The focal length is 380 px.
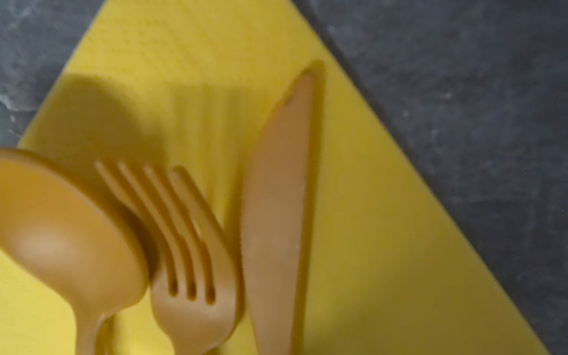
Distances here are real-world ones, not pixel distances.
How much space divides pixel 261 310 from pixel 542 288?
5.5 cm

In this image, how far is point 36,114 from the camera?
88 mm

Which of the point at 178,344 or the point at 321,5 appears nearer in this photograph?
the point at 321,5

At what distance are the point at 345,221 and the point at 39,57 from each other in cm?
7.3

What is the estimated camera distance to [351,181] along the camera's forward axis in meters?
0.072

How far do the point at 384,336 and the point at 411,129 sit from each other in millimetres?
41

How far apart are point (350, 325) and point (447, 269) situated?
23 mm

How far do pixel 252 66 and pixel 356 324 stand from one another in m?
0.054

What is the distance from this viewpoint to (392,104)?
2.65 inches

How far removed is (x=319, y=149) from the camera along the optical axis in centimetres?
7.2

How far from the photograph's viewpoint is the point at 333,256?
77mm

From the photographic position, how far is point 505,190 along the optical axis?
0.217 ft

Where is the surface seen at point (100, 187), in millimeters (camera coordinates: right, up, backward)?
(-42, -2, -87)

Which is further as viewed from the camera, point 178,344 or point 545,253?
point 178,344

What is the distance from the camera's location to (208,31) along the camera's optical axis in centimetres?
7.2

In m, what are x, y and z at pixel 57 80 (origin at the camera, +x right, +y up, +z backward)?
(-0.049, 0.019, -0.083)

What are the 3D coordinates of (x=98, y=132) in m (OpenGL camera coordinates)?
(-0.041, 0.009, -0.084)

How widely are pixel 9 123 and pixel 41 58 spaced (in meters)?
0.019

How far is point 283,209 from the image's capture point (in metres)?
0.074

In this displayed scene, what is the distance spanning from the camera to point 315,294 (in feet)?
0.264

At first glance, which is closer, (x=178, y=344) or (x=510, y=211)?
(x=510, y=211)
